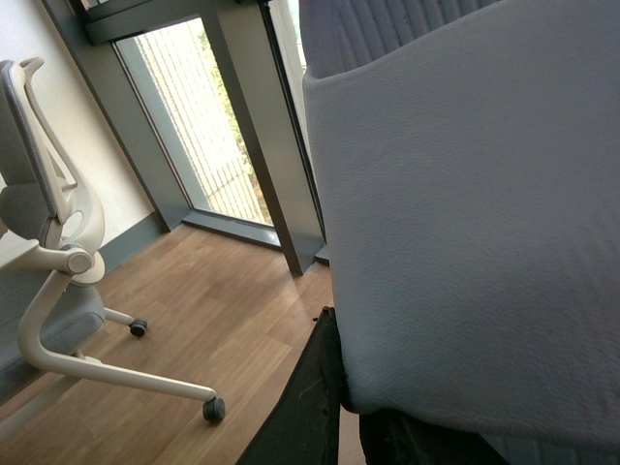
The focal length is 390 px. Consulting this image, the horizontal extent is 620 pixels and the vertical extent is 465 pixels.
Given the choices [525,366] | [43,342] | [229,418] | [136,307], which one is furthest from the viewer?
[136,307]

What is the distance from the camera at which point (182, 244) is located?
5.190ft

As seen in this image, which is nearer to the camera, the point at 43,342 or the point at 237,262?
the point at 43,342

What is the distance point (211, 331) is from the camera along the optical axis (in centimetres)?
109.7

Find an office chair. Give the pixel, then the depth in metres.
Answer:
(48, 262), 0.604 metres

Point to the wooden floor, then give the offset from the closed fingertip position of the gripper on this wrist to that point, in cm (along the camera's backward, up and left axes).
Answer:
(212, 319), offset (-104.3, -22.0, 29.6)

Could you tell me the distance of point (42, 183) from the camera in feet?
2.064

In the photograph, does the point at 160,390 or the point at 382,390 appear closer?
the point at 382,390

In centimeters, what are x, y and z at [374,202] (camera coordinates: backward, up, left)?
(-7.5, 0.7, -1.3)

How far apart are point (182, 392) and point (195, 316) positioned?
0.351 metres

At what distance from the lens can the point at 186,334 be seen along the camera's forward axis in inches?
43.93

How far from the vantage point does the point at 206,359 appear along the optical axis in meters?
1.014

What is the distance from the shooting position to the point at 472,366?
0.067 m

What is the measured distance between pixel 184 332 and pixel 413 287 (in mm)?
1150

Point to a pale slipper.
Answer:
(464, 212)

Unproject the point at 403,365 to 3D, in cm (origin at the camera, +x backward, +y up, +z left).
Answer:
(-7.1, -2.3, -1.7)

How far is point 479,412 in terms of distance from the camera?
67mm

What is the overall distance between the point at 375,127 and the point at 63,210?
0.720 metres

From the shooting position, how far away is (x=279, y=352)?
978mm

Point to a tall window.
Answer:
[202, 125]
